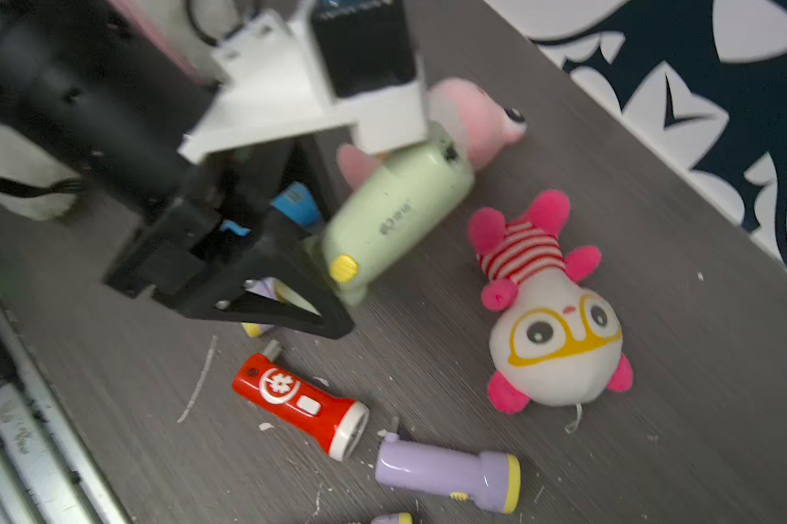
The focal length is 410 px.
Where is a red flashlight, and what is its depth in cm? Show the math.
Location: (330, 417)
Edges: (246, 361), (359, 437)
Span in the image = sqrt((359 - 246)^2 + (437 - 361)^2) = 136 px
Physical span ≈ 11.6 cm
Depth = focal length * physical span / span in the image = 410 * 11.6 / 136 = 35.0 cm
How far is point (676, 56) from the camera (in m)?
0.501
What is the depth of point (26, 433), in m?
0.336
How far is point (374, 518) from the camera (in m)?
0.326
